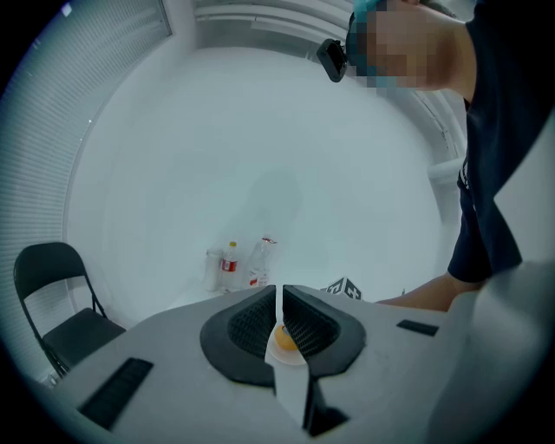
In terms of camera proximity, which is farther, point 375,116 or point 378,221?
point 375,116

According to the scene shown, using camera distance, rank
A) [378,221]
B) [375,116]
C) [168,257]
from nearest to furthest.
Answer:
[168,257] → [378,221] → [375,116]

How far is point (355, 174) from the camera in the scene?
2.570 feet

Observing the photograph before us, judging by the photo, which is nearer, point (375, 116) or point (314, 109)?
point (314, 109)

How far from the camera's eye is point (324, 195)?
27.73 inches

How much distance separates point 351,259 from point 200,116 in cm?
127.4

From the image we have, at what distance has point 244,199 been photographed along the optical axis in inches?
24.11

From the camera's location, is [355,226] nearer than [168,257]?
No

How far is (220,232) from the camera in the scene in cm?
56.8

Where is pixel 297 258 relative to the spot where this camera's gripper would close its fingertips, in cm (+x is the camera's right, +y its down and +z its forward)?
(8.8, 13.2, 51.4)

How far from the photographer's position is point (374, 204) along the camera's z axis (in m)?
0.788

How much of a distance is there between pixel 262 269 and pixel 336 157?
31.83 inches

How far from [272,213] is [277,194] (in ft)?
0.332

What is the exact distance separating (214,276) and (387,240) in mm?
1095

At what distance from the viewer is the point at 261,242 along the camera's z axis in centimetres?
59.9

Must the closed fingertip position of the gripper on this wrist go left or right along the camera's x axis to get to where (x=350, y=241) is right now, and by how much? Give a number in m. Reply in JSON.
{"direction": "right", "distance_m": 0.415}

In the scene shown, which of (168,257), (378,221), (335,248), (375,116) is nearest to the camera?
(168,257)

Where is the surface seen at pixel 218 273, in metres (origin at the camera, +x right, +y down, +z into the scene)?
(-0.259, 0.226, 0.512)

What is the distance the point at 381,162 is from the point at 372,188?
0.341m

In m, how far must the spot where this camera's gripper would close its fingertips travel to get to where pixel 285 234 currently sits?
0.519

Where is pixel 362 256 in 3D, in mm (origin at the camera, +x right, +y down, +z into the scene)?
(521, 216, 711)

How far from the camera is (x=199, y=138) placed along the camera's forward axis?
23.78 inches

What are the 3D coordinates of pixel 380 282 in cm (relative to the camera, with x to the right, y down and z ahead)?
(70.4, 42.3, 72.1)

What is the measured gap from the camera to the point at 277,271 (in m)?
0.595

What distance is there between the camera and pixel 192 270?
0.514m

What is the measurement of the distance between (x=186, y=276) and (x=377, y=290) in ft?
3.747

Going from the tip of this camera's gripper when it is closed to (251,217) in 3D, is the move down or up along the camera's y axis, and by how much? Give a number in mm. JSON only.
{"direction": "up", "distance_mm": 72}
